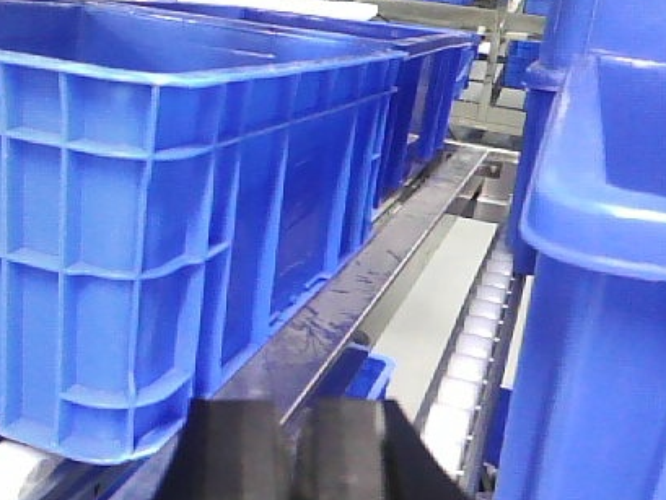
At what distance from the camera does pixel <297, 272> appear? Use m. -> ~0.515 m
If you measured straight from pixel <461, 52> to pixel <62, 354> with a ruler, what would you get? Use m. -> ~0.762 m
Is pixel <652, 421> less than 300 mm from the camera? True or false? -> true
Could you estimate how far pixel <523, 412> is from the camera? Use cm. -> ~25.5 cm
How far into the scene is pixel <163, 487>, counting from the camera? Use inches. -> ~3.7 in
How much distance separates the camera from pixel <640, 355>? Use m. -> ~0.212 m
